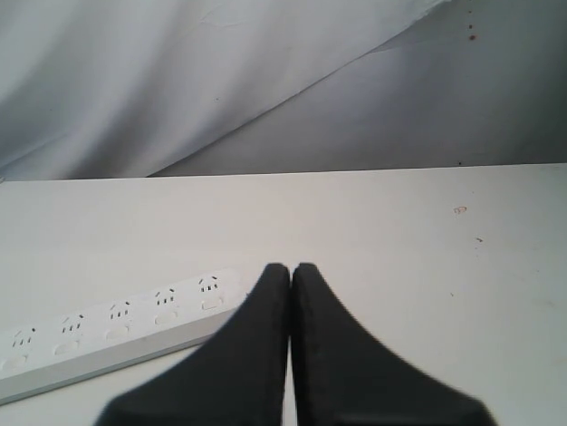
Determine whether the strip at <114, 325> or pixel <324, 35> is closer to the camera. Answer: The strip at <114, 325>, it seems.
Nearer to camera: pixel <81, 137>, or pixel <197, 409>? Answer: Pixel <197, 409> is closer to the camera.
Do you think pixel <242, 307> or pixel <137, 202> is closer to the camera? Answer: Looks like pixel <242, 307>.
